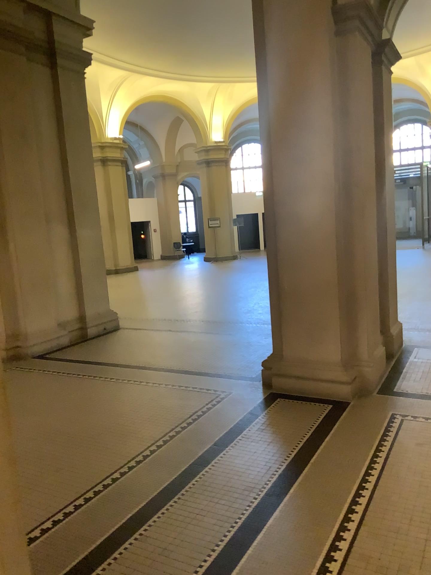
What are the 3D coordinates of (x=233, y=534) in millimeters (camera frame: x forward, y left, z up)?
(2393, -95, -1270)

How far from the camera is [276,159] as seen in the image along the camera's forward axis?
4.13 metres

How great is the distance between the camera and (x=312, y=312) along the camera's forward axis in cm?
419

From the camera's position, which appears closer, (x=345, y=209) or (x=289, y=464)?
(x=289, y=464)

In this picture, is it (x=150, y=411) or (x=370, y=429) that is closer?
(x=370, y=429)

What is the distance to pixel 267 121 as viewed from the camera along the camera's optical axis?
13.6 feet

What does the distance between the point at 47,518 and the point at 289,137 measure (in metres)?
3.30

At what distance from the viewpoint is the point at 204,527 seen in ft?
8.09

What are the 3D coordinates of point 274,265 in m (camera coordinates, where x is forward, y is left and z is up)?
(4.30, -0.53, 0.15)

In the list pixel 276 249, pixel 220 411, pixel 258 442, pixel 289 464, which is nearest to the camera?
pixel 289 464

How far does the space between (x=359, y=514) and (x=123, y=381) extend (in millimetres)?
2954

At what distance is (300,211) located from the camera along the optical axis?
4.12 m

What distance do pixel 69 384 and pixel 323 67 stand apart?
383 cm

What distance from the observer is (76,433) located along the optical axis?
3736 millimetres

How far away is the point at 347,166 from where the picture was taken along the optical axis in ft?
13.1

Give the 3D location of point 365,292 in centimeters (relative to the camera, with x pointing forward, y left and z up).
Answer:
(417, -132, -9)

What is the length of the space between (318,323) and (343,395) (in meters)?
0.64

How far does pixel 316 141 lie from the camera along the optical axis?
3.96 m

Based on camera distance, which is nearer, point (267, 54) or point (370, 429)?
point (370, 429)

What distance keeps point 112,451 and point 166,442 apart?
385 mm

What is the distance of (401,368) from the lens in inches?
183

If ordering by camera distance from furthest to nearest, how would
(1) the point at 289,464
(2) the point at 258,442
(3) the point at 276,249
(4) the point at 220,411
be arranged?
(3) the point at 276,249 → (4) the point at 220,411 → (2) the point at 258,442 → (1) the point at 289,464

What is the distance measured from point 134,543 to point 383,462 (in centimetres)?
157
